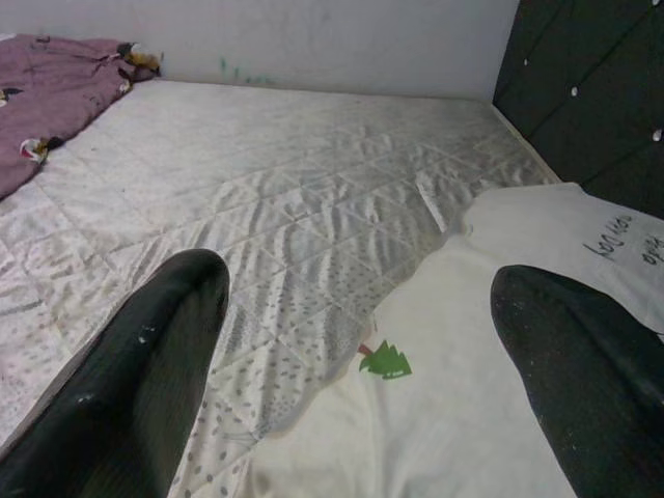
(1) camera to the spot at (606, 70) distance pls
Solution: 79 centimeters.
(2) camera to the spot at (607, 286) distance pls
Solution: 38 centimeters.
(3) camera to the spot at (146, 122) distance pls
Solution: 102 centimeters.
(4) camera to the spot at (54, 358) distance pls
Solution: 48 centimeters.
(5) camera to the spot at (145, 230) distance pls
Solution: 69 centimeters.
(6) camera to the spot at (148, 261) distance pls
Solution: 63 centimeters.
